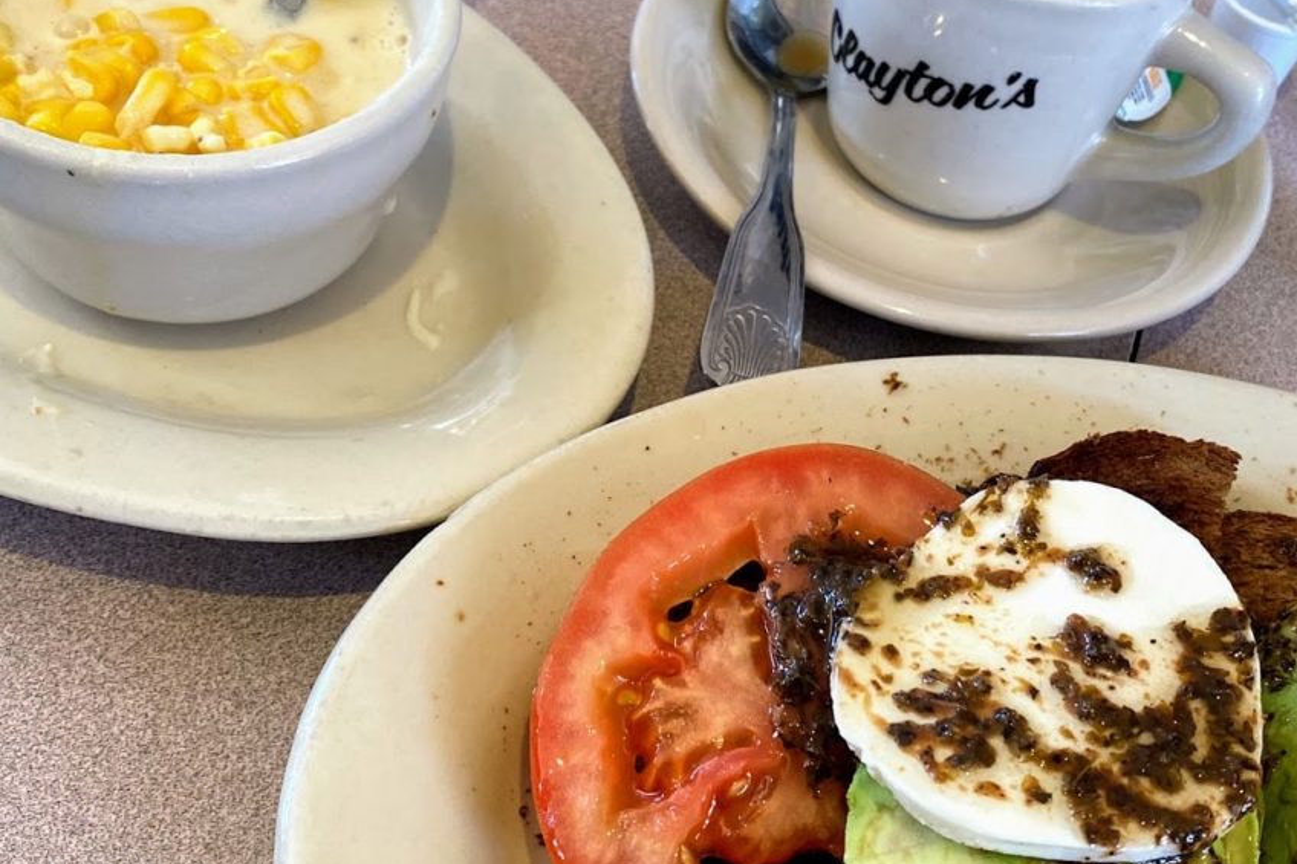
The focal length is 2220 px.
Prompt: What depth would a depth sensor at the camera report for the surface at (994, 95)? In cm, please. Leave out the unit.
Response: 46.5

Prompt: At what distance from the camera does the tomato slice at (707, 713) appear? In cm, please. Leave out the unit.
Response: 38.2

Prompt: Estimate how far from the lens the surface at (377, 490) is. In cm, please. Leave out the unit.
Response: 40.5

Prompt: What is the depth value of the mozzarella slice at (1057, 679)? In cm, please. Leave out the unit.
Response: 36.9

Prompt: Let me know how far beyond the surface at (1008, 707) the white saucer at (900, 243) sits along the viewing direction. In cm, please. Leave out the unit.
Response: 13.7

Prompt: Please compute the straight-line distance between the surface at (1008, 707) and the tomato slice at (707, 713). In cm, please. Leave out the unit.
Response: 5.3

